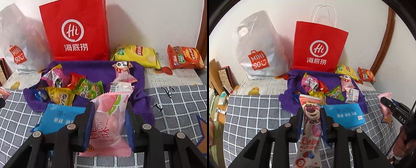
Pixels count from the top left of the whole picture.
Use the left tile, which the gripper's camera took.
### Is the peach packet seen at <113, 116> nearer to the camera than the point at <197, 13>, or the other way round?
peach packet seen at <113, 116>

### Please tell me the depth of the red paper bag seen at <76, 27> as seen from the camera. (Unit: centimeters) Number only.
33.9

### Give me the depth of the point at <70, 27>. (Unit: centimeters) Number only.
34.2

### Roughly how far is the red paper bag seen at <76, 27> from the peach packet seen at <113, 116> in the actual scene? (Unit: centimeters) Number only.
33.3

### I'd like the distance from the camera to the point at <154, 69>. (Unit: centimeters) Number only.
41.3

